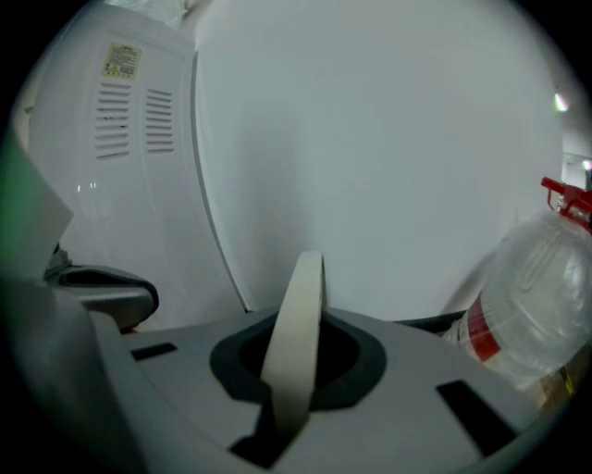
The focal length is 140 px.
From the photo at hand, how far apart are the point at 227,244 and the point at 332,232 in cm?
23.6

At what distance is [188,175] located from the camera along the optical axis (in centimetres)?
21.0

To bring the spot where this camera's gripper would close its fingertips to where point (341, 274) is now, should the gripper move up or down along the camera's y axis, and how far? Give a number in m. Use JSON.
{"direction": "down", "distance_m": 0.027}

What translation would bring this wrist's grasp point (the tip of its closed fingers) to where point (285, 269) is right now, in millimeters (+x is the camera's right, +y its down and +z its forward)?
(-22, 21, 191)

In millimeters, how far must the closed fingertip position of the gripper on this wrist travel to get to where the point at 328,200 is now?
168

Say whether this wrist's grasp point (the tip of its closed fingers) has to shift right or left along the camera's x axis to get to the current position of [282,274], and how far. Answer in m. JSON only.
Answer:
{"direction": "left", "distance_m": 0.029}

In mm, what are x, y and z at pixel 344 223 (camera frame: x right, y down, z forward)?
(78, -21, 230)

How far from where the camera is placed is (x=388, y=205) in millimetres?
202

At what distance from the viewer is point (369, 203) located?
0.681 feet

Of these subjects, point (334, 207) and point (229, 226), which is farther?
point (229, 226)

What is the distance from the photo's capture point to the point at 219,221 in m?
0.280

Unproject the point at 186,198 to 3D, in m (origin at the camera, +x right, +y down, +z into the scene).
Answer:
(-0.209, -0.070, 0.214)

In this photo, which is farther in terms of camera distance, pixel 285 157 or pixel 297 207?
pixel 297 207

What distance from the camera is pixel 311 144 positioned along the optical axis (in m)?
0.189

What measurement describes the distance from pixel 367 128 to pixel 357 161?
5.3 cm

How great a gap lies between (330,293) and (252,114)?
38.7 cm

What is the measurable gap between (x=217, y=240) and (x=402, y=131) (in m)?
0.410

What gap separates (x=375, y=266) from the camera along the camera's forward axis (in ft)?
0.828

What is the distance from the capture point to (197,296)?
0.245 meters

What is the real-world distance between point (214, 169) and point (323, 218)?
229 millimetres

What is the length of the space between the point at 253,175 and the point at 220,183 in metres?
0.077

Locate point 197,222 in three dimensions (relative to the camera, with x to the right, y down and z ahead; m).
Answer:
(-0.203, -0.027, 0.243)

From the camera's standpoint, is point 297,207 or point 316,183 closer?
point 316,183

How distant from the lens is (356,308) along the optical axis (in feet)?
1.020

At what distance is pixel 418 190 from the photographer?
7.06 inches
